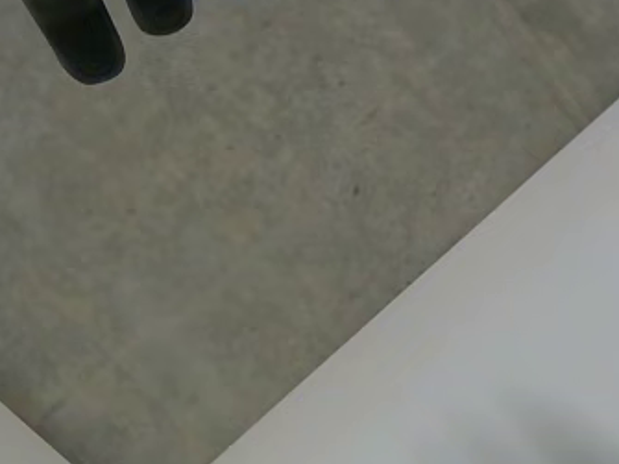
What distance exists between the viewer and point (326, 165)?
65.9 cm

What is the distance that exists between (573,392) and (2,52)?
1.718 ft

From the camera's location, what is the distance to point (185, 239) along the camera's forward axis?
0.660m

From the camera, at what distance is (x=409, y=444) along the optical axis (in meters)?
0.434

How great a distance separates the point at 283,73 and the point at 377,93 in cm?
8.6

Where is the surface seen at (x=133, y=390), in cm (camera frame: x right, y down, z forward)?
(-15.9, 14.6, 67.8)

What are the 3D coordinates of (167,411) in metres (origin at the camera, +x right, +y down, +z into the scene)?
(-0.131, 0.166, 0.683)

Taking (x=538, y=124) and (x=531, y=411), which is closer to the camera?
(x=531, y=411)

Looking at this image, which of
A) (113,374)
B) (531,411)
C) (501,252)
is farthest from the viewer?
(113,374)

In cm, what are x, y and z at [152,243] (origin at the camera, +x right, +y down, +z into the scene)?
(-13.8, 1.0, 65.8)

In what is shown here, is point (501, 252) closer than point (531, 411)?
No

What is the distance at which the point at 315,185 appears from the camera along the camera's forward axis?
2.170 feet

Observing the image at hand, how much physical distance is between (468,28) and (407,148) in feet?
0.399

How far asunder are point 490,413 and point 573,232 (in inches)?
6.66

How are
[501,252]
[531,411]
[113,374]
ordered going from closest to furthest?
[531,411] < [501,252] < [113,374]

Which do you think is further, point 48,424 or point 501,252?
point 48,424

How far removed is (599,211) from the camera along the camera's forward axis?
0.495 meters

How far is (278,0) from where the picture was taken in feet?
2.080

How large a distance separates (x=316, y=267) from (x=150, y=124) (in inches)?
7.58

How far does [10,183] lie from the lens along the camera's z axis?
25.25 inches

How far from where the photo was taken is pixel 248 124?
0.648 m

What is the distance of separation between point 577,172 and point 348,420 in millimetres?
276

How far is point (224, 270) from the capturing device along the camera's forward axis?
667 millimetres
